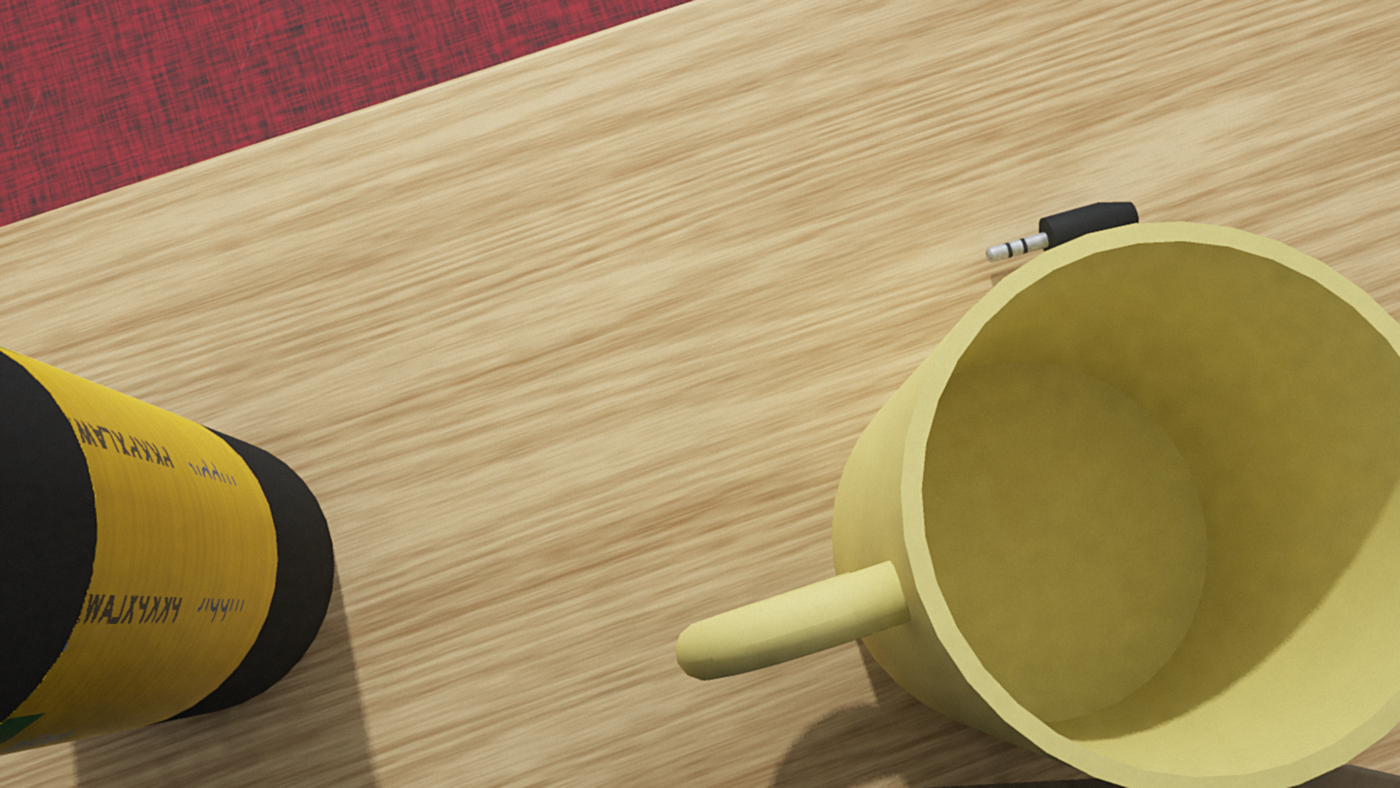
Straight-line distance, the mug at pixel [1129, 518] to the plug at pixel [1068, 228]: 6.4 centimetres.
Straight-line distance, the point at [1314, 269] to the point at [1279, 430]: 5.2 centimetres.
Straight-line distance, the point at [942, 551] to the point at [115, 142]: 106.6 centimetres.
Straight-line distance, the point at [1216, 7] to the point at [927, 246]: 9.0 centimetres.
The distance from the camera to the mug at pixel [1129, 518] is 28.4 centimetres.
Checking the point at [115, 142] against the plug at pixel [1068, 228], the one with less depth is the plug at pixel [1068, 228].
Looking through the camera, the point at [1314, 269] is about 19.6 centimetres away.
